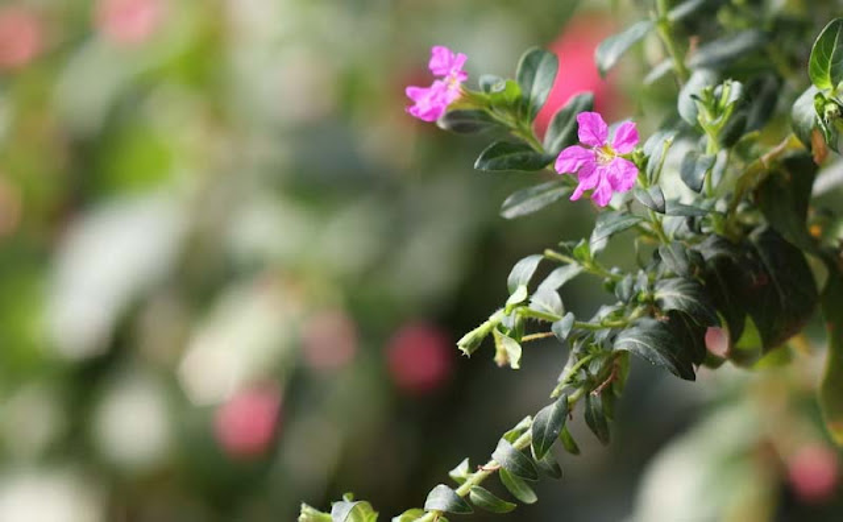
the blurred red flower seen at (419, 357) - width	3 cm
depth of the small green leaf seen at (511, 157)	31 cm
